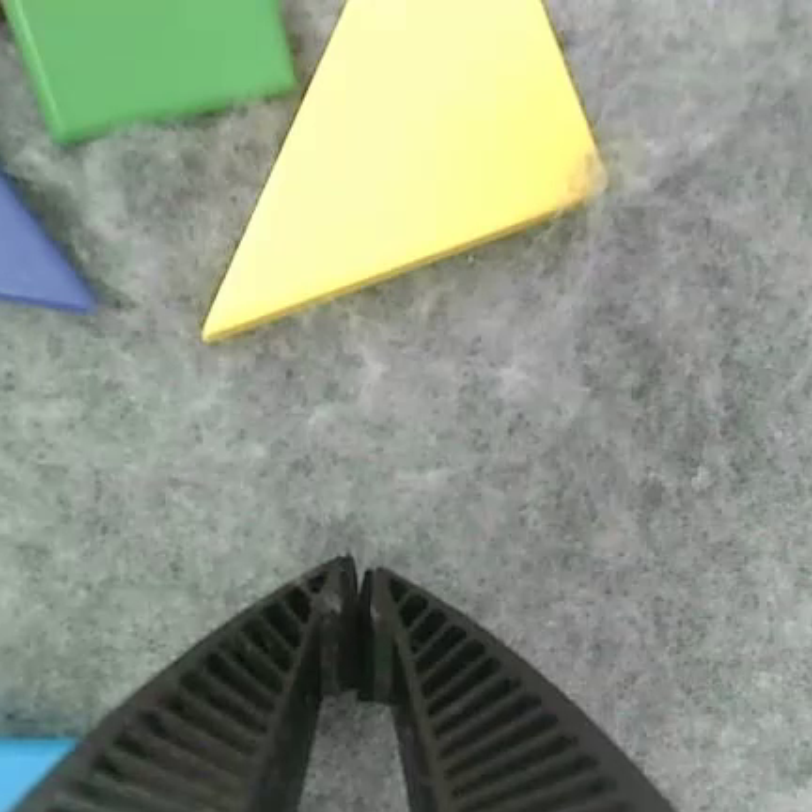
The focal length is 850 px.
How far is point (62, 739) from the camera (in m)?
0.12
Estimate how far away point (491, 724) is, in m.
0.10
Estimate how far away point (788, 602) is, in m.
0.15
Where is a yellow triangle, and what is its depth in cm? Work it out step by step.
Pixel: (425, 153)
Endpoints: (327, 43), (410, 269)
Apparent span = sqrt((410 - 327)^2 + (269 - 43)^2) = 241 px
Physical span ≈ 3.6 cm
Depth = focal length * physical span / apparent span = 850 * 3.6 / 241 = 12.7 cm
